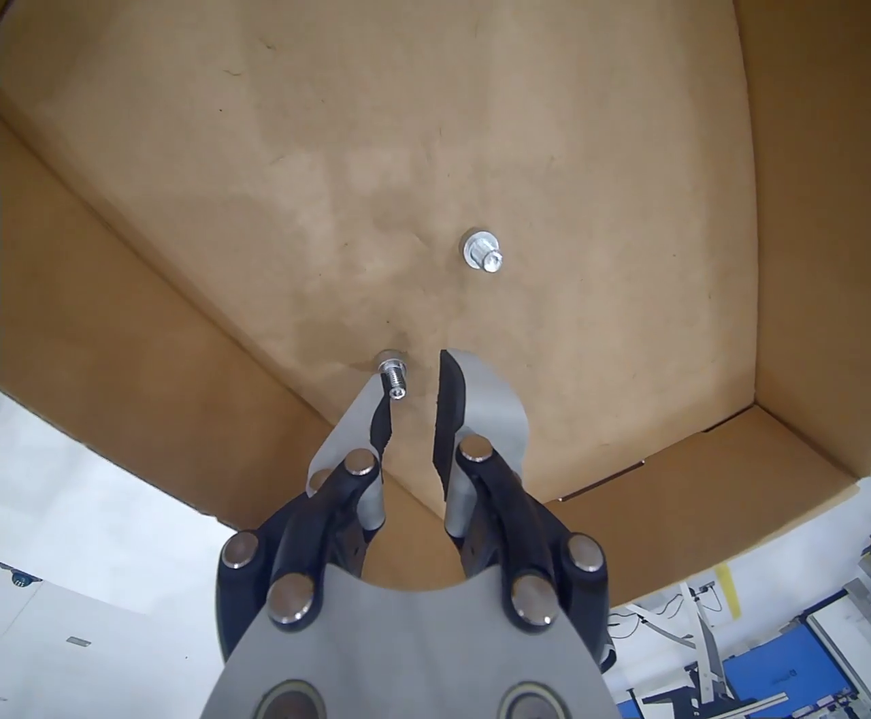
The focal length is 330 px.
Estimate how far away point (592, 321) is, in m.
0.150
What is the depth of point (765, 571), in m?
2.170
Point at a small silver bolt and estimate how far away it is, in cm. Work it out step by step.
Location: (482, 253)
Opposite edges: (475, 232), (488, 272)
Size in pixels = √((488 − 475)² + (272 − 232)²) = 42 px
True size ≈ 1.6 cm
Depth = focal length × true size / size in pixels = 330 × 1.6 / 42 = 12.6 cm
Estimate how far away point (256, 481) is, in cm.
11.5
